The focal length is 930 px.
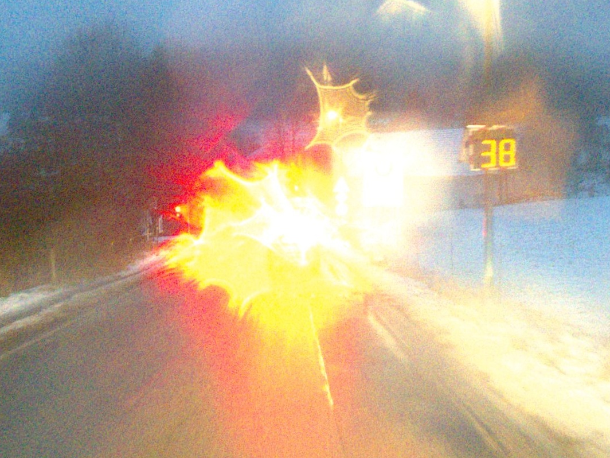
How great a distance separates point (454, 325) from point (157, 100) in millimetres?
37997

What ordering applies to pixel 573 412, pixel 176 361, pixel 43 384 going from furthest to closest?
1. pixel 176 361
2. pixel 43 384
3. pixel 573 412

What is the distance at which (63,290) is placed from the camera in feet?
82.1

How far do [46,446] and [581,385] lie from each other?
15.2ft

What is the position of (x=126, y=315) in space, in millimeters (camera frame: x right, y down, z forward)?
(-3135, 1441, 16323)

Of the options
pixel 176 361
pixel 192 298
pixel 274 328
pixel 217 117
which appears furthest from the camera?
pixel 217 117

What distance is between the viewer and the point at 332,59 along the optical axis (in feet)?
93.5

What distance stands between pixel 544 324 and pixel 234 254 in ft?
42.8

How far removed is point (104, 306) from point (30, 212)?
8249 millimetres

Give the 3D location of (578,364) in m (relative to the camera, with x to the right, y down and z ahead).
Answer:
(2.91, 1.37, 9.84)

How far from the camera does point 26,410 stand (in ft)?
26.5

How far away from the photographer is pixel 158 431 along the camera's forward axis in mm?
7001

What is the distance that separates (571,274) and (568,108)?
12762mm

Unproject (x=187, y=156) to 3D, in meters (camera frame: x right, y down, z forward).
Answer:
(-6.07, -3.56, 47.80)

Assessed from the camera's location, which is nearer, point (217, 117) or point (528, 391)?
point (528, 391)

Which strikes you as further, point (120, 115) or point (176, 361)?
point (120, 115)

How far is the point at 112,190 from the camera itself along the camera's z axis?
2957cm

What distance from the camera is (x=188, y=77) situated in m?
79.0

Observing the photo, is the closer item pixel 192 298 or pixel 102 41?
pixel 192 298

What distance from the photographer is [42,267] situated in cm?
2734

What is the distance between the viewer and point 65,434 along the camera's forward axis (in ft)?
23.0

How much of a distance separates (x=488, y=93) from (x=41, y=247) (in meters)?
17.7

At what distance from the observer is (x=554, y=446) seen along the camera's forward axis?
21.5 feet
